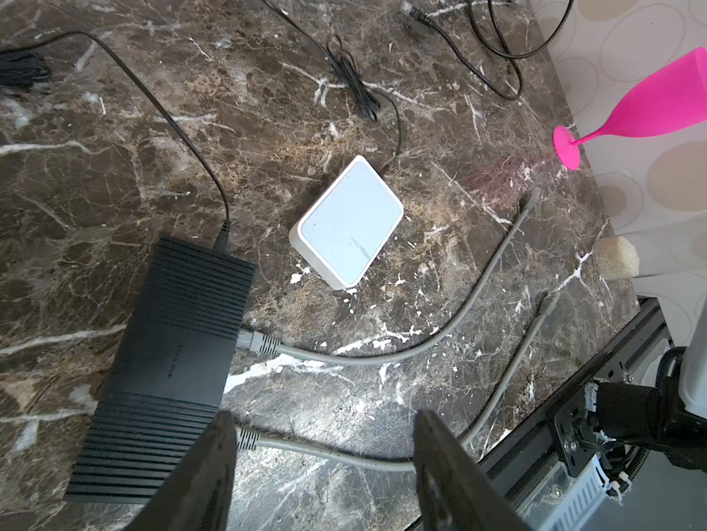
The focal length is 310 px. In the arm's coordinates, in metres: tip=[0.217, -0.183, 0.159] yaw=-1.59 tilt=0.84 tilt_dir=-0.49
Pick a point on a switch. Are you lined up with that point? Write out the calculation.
Switch: pixel (172, 359)
Spot straight below the gripper: (226, 380)
Offset right in the picture ≈ -0.037 m
Offset up in the picture ≈ 0.015 m
Picture right, in the arm's axes = (cos(yaw), sin(yaw)) = (cos(-1.59), sin(-1.59)) = (-0.019, -1.000)
Picture up, in the arm's axes = (-sin(yaw), cos(yaw)) = (1.000, -0.019)
Move = offset right × picture right + offset up × picture up = -0.037 × (-0.019, -1.000) + 0.015 × (1.000, -0.019) = (0.016, 0.037) m
New position = tip + move = (0.217, -0.183) + (0.016, 0.037) = (0.233, -0.146) m
Length of the move = √(0.016² + 0.037²) = 0.040 m
Lined up (within 0.02 m)? 0.040 ≥ 0.02, so no
